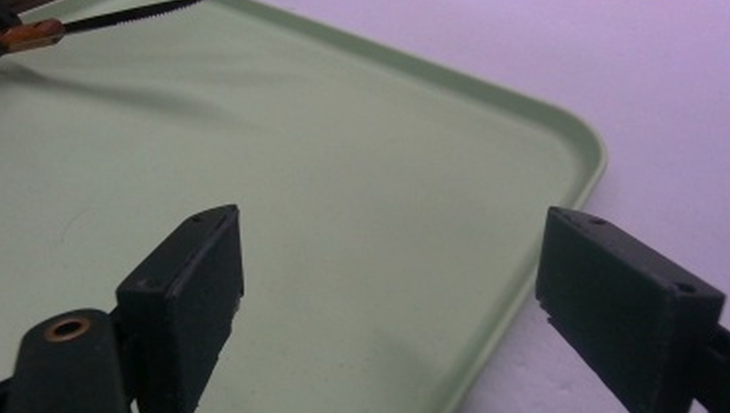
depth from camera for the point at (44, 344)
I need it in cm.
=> 6.0
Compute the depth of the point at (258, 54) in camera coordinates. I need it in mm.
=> 276
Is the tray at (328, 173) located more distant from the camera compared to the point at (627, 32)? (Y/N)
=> N.
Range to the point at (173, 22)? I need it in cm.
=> 30.8
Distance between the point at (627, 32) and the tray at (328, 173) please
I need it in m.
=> 0.232
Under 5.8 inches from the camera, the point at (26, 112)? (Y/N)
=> N.
